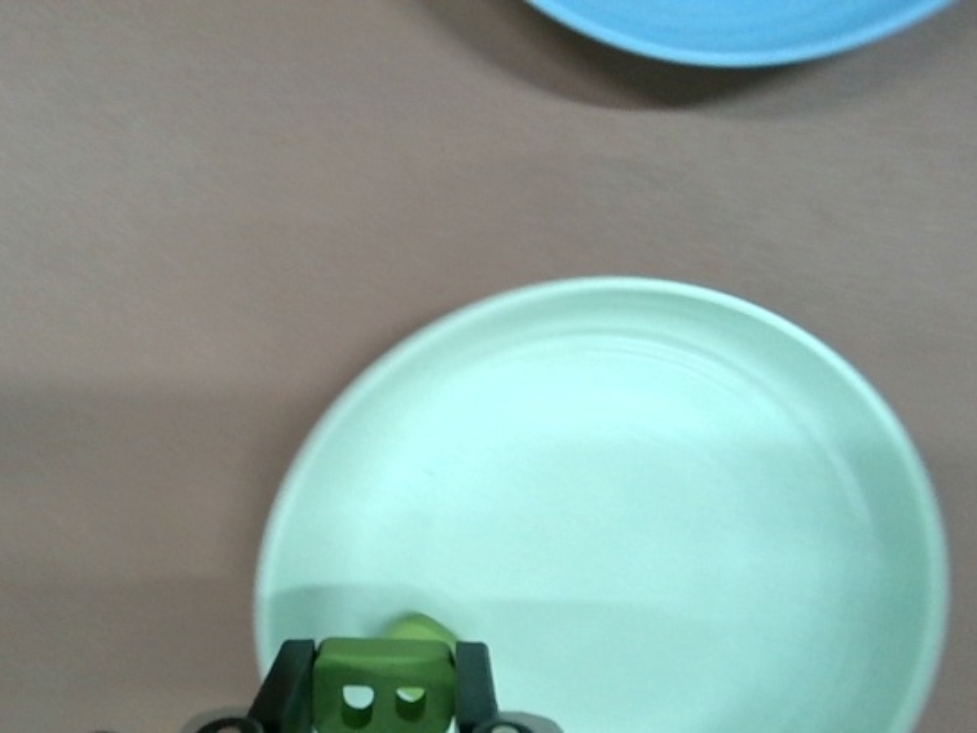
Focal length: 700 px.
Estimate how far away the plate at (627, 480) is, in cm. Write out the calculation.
Real size ≈ 18.8 cm
Edges: (320, 420), (944, 633)
Apparent size = √((944 − 320)² + (633 − 420)²) = 659 px
Depth = focal length × real size / apparent size = 700 × 18.8 / 659 = 20.0 cm
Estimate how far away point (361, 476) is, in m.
0.20
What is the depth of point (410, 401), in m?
0.19
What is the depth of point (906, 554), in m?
0.20
